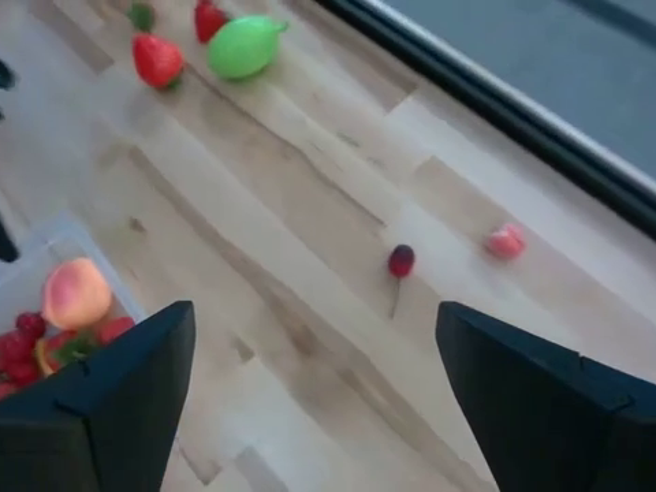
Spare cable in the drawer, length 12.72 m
Prompt: Checking: how far is pixel column 529, row 53 from my camera right now (inches)? Leave out the unit.
Response: 55.4

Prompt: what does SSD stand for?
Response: solid-state drive

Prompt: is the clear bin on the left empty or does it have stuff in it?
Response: has stuff in it

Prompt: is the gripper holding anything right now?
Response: No, there's nothing between the fingers but the wood surface below.

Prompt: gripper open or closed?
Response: It's open, with a wide gap between the two fingers.

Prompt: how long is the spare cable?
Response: 12.72 m

